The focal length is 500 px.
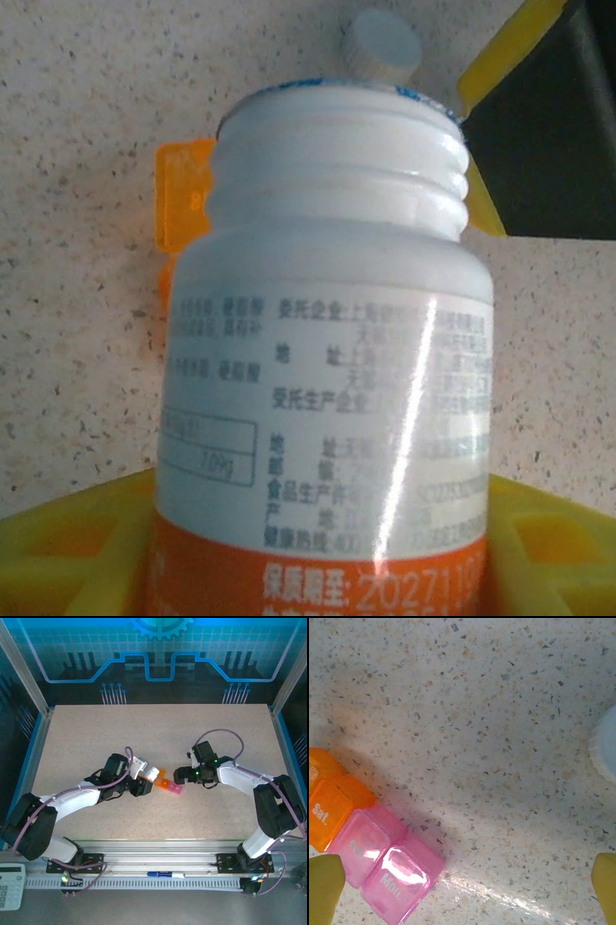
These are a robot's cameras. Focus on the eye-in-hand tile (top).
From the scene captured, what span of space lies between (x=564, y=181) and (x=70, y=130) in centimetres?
17.5

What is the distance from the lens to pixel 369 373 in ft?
0.179

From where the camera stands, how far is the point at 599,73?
0.113 meters

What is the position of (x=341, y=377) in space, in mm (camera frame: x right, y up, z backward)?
(4, -8, -54)

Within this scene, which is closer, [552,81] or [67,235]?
[552,81]

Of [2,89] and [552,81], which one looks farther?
[2,89]

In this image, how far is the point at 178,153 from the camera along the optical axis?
0.144 m

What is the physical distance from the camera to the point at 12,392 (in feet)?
0.514

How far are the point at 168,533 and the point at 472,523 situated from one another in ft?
0.122

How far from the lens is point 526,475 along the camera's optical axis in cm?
22.2

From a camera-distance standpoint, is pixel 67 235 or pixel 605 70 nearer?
pixel 605 70

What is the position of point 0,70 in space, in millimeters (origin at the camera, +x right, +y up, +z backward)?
(-118, 91, -189)

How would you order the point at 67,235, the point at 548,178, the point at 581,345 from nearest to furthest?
the point at 548,178 < the point at 67,235 < the point at 581,345

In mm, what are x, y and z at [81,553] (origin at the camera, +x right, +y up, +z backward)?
(-31, -34, -69)

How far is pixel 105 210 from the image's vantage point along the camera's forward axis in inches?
7.38

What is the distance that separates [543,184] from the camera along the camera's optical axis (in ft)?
0.432

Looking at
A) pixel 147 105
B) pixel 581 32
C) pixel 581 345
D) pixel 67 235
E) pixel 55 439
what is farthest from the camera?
pixel 581 345

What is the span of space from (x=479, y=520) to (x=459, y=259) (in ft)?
0.108

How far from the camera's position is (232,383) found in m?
0.057

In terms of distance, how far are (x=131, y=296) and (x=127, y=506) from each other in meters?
0.120

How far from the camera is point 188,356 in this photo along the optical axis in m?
0.062

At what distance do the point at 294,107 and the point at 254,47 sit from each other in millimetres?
211

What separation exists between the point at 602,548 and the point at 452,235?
43mm
